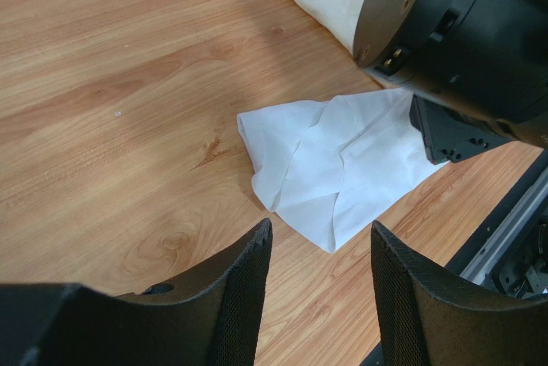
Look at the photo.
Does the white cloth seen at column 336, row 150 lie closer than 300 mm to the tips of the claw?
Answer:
Yes
